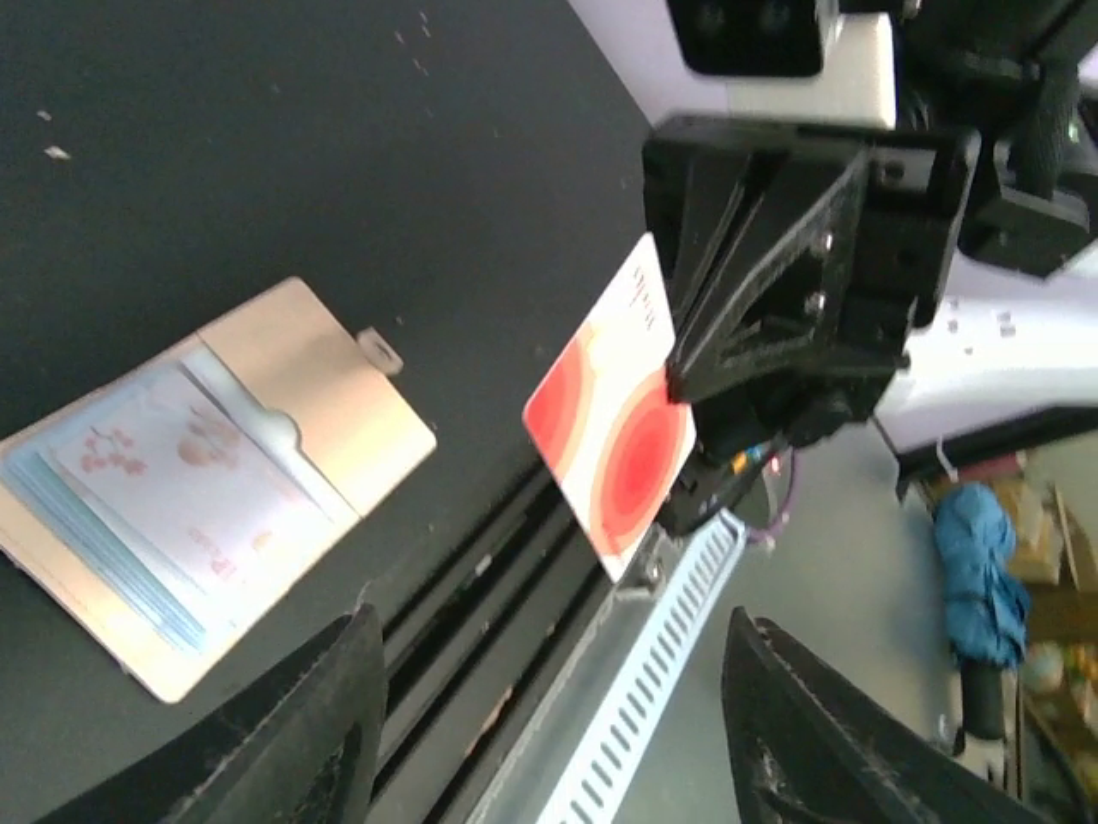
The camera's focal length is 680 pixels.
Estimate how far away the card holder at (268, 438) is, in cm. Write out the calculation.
Real size ≈ 16.1 cm
Opposite edges: (60, 601), (340, 326)
Size in the image = sqrt((340 - 60)^2 + (601 - 326)^2) = 392 px
Distance = focal length * real size / size in the image = 680 * 16.1 / 392 = 27.9 cm
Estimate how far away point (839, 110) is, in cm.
19.8
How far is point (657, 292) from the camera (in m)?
0.160
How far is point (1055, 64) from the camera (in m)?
0.229
